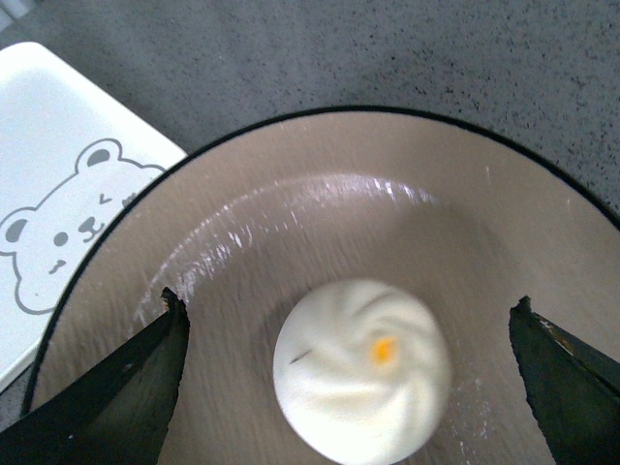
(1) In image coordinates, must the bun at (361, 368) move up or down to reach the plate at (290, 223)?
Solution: up
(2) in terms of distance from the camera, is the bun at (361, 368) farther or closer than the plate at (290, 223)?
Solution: closer
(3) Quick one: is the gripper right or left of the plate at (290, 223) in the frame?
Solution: right
